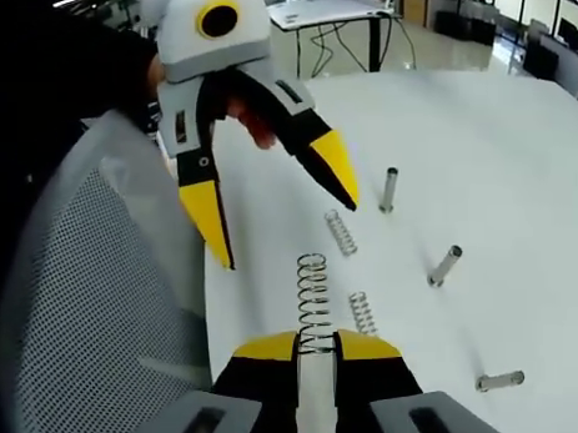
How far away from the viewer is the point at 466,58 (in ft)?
8.089

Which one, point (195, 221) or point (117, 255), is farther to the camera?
point (117, 255)

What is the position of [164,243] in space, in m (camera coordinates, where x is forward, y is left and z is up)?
(0.271, 0.140, -0.030)

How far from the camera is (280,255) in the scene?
27.3cm

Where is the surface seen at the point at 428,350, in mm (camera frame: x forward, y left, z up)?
(185, -120, -117)

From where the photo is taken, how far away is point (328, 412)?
0.556 feet

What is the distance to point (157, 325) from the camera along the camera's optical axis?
22.2cm

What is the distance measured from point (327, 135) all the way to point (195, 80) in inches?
3.82

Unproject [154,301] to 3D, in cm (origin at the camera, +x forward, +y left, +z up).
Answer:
(23.1, 13.6, -8.4)

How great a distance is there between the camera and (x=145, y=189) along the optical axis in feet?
0.884

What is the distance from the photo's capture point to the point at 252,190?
0.339 metres

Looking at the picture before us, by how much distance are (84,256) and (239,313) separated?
0.157 m

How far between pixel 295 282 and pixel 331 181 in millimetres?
129

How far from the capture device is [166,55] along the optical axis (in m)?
0.126

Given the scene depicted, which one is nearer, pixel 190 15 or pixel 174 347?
pixel 190 15

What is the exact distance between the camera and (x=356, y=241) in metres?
0.268

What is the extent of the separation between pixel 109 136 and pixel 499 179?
50.1 centimetres

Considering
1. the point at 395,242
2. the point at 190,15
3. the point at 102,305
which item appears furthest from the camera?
the point at 395,242

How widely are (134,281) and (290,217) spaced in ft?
0.601

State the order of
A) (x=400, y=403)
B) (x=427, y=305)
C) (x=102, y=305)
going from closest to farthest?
1. (x=400, y=403)
2. (x=102, y=305)
3. (x=427, y=305)

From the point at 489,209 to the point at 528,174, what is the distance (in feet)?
0.459

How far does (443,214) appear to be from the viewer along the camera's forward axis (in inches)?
10.61

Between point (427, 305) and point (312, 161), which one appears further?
point (427, 305)
